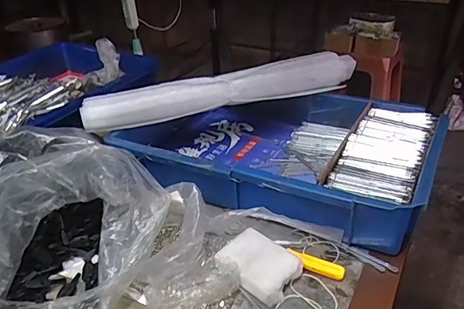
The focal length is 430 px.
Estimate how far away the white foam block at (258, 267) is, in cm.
46.9
